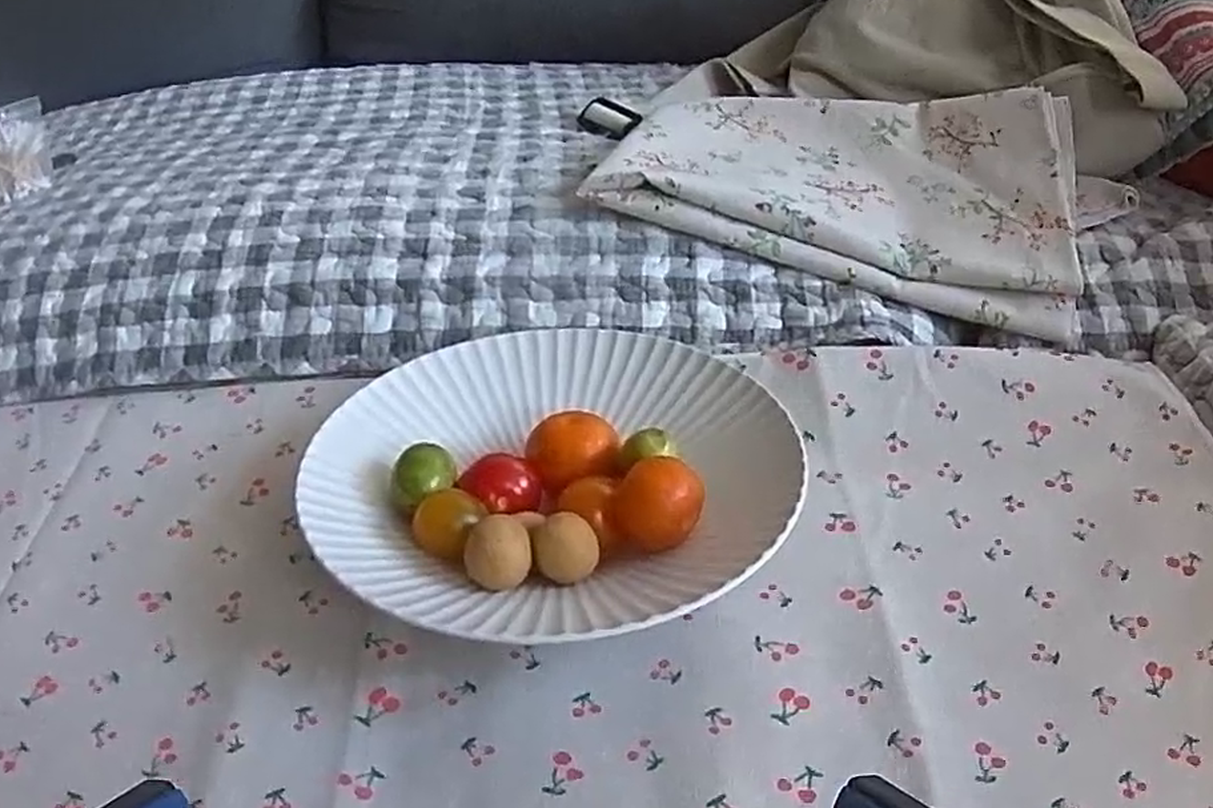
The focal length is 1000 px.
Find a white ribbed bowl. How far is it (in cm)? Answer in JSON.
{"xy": [381, 415], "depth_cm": 46.8}
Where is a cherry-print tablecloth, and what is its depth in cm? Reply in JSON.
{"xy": [980, 628], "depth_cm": 37.5}
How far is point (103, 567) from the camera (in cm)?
45.4
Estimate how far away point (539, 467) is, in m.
0.434
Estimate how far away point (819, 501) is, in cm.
44.7
